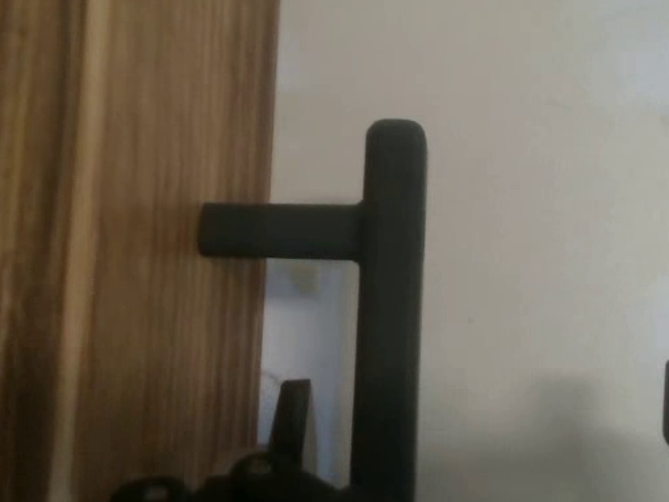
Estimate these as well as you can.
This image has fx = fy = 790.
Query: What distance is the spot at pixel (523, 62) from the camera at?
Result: Roughly 23.0 cm.
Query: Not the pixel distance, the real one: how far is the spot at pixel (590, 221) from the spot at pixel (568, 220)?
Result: Around 0.6 cm, point to point.
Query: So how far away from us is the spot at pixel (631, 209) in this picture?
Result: About 22.2 cm from the camera.
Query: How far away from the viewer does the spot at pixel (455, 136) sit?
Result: The spot at pixel (455, 136) sits about 23.0 cm away.
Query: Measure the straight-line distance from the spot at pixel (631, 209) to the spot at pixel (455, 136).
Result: They're about 5.3 cm apart.
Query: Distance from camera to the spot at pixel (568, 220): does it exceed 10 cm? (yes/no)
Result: yes
